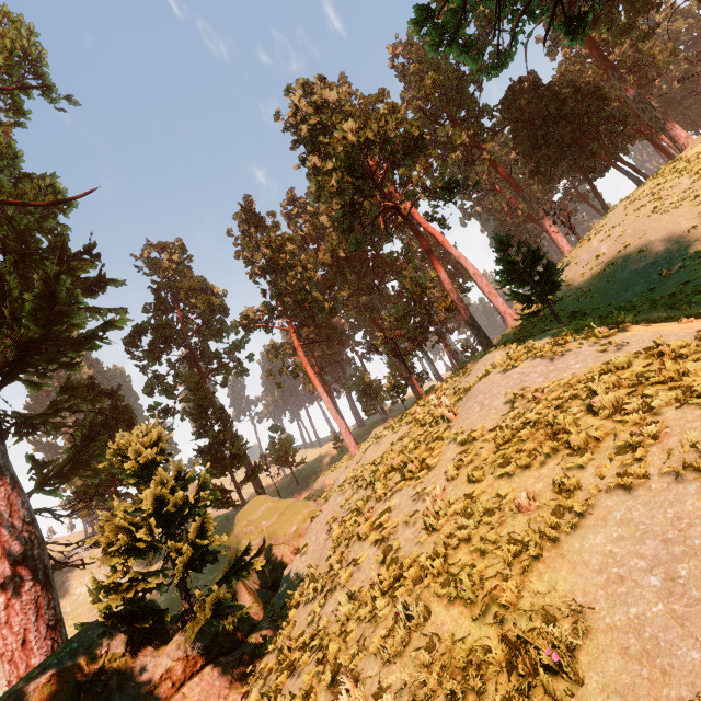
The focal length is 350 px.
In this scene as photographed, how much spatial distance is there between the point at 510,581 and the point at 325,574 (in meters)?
6.45

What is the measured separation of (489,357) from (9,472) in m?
19.3

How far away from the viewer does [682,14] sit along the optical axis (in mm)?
70062

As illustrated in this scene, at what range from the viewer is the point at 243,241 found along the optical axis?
3925 centimetres

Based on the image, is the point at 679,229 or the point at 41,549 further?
the point at 679,229

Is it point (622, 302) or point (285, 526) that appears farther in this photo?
point (622, 302)

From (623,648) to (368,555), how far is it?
5.71 meters

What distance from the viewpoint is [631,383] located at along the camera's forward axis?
274 inches

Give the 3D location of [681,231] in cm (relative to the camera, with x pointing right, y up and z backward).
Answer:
(1761, 632, -1862)

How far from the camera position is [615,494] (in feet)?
16.7

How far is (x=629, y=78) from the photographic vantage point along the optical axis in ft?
160

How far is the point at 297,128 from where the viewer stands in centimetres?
2467

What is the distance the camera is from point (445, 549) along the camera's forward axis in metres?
6.28

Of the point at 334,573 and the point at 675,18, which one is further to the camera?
the point at 675,18

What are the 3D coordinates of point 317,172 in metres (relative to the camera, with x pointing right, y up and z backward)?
(-2.29, 12.23, -24.08)

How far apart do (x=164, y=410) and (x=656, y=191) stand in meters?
43.0

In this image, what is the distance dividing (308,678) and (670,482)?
23.3 ft

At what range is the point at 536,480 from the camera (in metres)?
6.29

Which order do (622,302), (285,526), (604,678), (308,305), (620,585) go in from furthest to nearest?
(308,305), (622,302), (285,526), (620,585), (604,678)

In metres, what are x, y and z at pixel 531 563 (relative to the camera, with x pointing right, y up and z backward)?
(2.61, -3.07, -5.05)

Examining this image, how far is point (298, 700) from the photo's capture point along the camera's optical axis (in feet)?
20.2

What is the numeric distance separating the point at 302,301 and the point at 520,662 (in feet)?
111

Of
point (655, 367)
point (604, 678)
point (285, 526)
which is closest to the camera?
point (604, 678)
